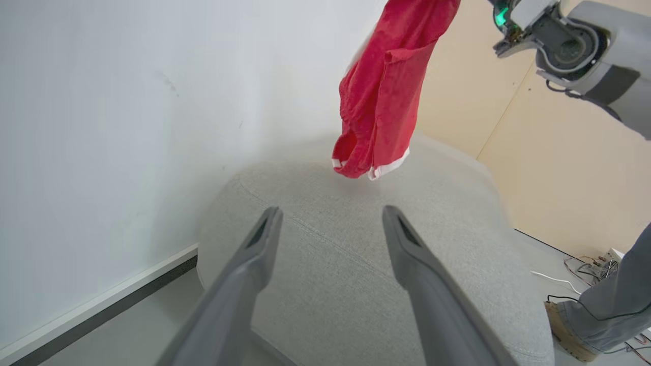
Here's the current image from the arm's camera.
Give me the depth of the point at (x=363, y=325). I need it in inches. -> Approx. 12.4 inches
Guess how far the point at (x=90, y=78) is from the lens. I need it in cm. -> Approx. 27.5 centimeters
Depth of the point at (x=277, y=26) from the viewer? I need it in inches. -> Approx. 19.3 inches
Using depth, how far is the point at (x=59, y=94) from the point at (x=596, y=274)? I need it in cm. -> Approx. 208.6 centimeters
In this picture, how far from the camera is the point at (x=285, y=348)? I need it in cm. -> Approx. 37.4 centimeters
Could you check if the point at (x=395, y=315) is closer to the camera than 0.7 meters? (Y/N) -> Y
